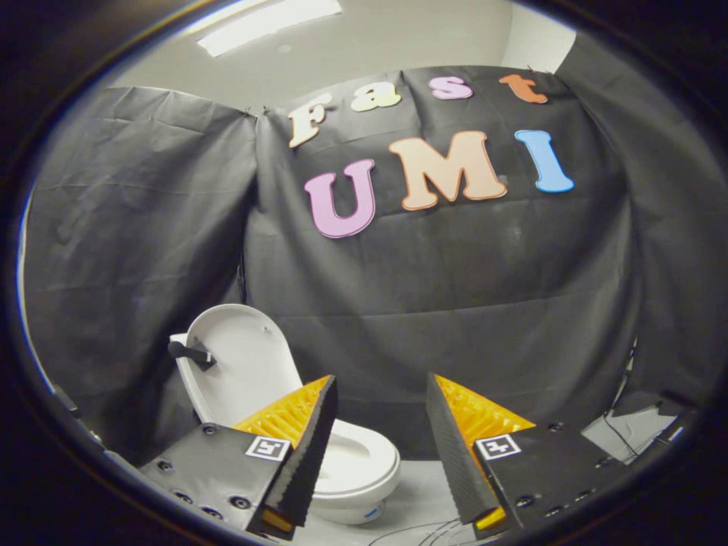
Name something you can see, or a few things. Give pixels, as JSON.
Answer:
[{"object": "dark handle", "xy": [189, 353]}, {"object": "pale flat panel", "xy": [629, 428]}, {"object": "small white toilet", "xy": [361, 474]}]

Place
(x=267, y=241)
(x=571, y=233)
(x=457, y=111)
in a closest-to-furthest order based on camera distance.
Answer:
(x=571, y=233) < (x=457, y=111) < (x=267, y=241)

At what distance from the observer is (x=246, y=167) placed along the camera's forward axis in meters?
0.976

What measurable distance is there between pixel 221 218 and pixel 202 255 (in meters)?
0.191

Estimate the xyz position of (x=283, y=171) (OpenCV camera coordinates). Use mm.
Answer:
(-361, -510, 974)

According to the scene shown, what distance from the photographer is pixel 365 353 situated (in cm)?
79.0

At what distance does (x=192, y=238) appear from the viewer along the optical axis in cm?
77.6

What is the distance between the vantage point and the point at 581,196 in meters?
0.542

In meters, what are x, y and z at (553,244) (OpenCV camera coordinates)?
(0.567, -0.107, 0.586)

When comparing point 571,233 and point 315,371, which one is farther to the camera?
point 315,371

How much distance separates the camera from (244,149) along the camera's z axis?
98.1 cm

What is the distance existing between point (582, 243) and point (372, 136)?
836 millimetres

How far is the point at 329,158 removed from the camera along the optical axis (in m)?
0.868

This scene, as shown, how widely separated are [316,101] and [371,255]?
921mm

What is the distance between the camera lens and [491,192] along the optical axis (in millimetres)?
646

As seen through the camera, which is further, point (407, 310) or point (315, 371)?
point (315, 371)

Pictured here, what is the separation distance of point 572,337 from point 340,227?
0.888 metres

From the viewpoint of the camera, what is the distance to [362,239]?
2.666 ft
